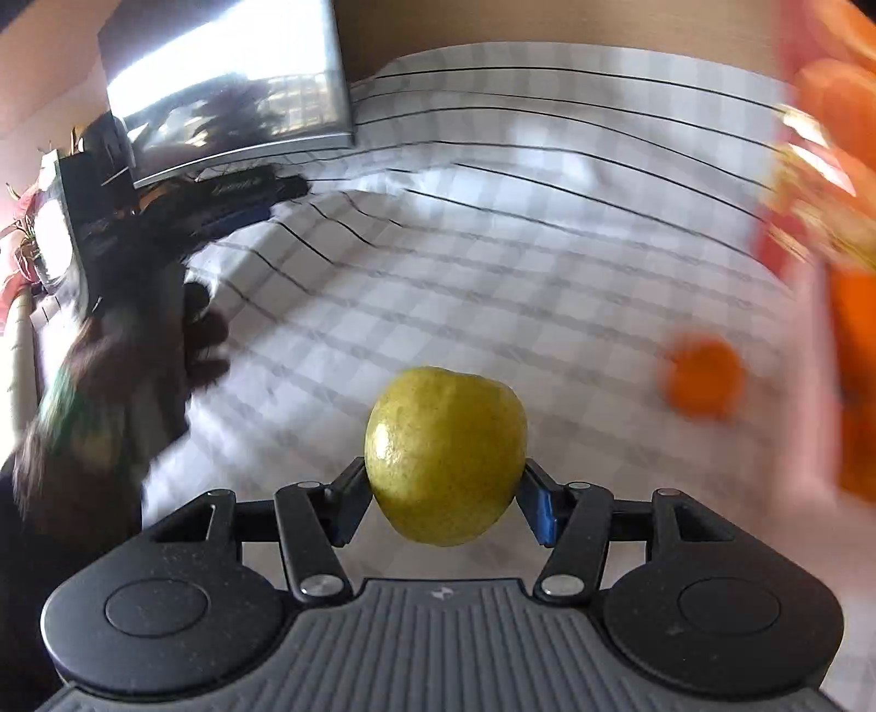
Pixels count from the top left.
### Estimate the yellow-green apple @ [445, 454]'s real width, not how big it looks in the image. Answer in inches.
1.8in

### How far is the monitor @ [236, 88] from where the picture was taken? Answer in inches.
14.3in

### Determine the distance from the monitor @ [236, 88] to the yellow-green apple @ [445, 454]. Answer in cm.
51.4cm

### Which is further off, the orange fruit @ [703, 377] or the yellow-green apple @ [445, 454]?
the orange fruit

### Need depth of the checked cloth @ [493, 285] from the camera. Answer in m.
0.304m

